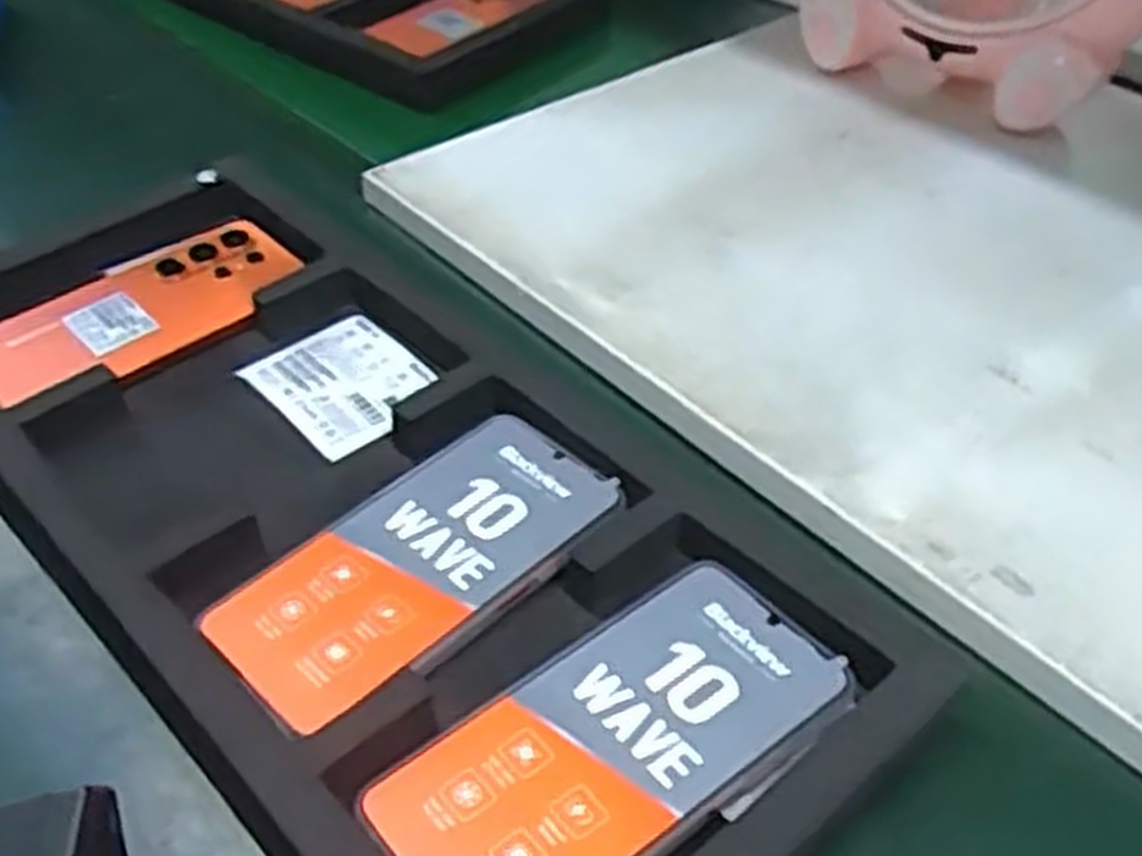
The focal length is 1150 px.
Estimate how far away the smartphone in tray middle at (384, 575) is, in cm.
46.3
